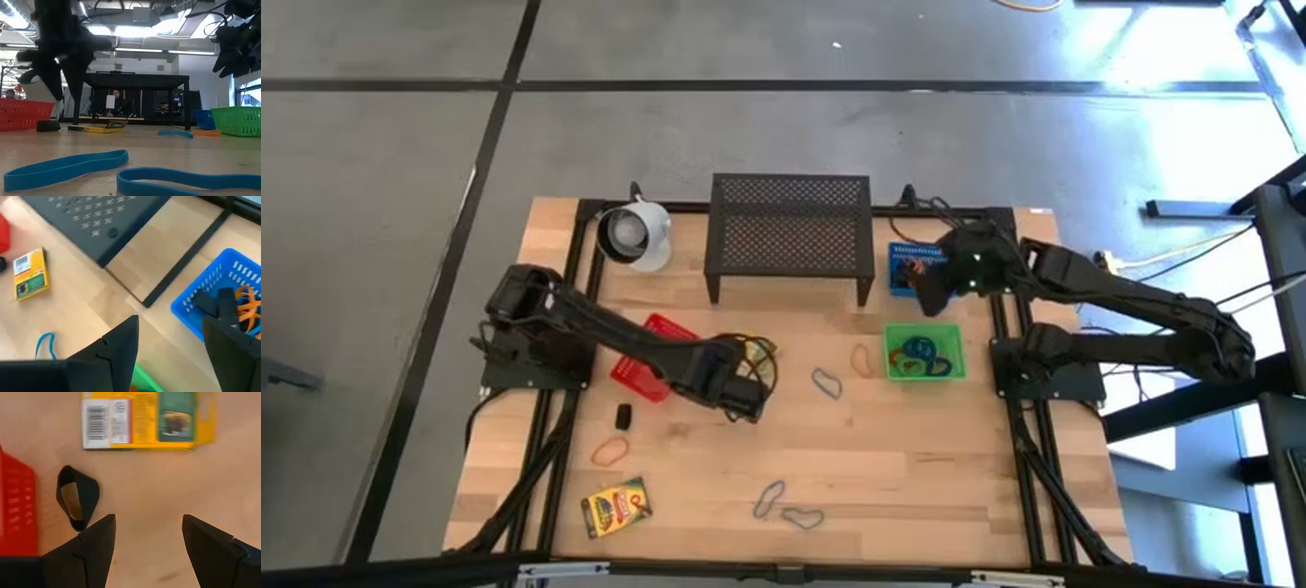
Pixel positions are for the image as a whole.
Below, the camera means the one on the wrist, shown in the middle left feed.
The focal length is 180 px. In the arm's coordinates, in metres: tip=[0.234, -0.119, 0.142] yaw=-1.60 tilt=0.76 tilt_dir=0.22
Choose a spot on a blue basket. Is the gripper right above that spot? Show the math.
Blue basket: at (255, 313)
Spot straight below the gripper: (189, 345)
Gap right in the image ≈ 0.087 m
Gap up in the image ≈ 0.035 m
Image right, in the arm's axes = (cos(yaw), sin(yaw)) = (cos(-1.60), sin(-1.60)) = (-0.029, -1.000)
Image up, in the arm's axes = (-sin(yaw), cos(yaw)) = (1.000, -0.029)
Move = gap right × image right + gap up × image up = 0.087 × (-0.029, -1.000) + 0.035 × (1.000, -0.029) = (0.032, -0.088) m
New position = tip + move = (0.234, -0.119) + (0.032, -0.088) = (0.266, -0.207) m
Length of the move = √(0.032² + (-0.088)²) = 0.094 m
Lined up (within 0.02 m)? 0.094 ≥ 0.02, so no
